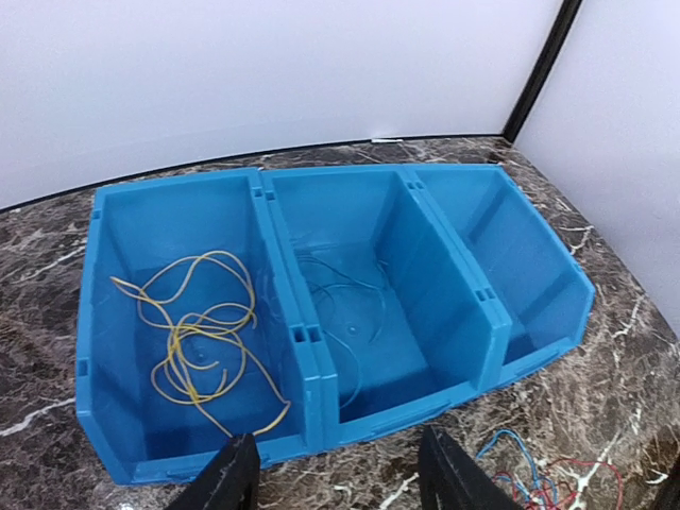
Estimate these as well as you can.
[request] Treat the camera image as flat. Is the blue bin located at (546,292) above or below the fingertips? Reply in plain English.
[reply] The blue bin located at (546,292) appears above the fingertips in the camera image.
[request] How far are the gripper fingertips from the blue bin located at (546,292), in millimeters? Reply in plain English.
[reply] About 368 millimeters from the blue bin located at (546,292).
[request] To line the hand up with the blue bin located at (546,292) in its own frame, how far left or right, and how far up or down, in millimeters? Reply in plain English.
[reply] The sideways and vertical offset from the gripper's axis to the blue bin located at (546,292) is 243 millimeters right and 100 millimeters down.
